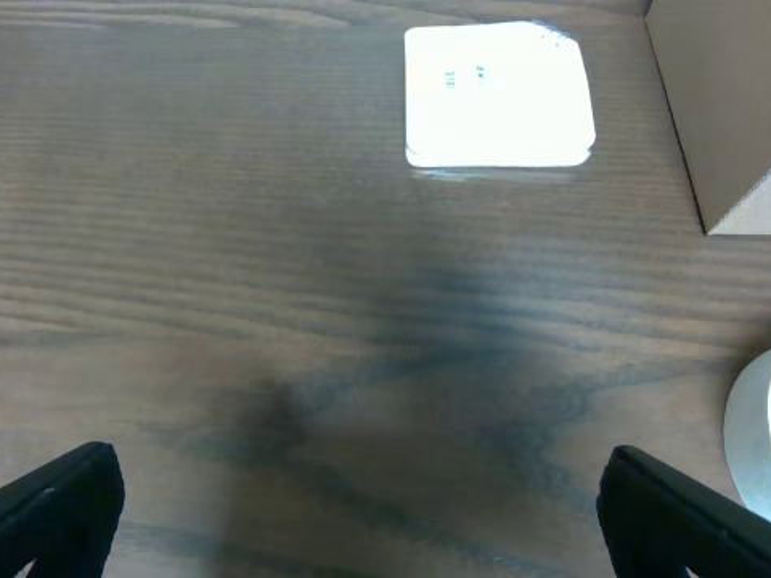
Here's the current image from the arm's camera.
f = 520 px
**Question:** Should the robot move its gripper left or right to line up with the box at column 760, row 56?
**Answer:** right

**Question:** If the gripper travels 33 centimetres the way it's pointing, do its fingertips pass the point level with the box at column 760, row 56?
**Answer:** yes

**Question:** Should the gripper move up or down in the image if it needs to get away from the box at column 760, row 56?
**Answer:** down

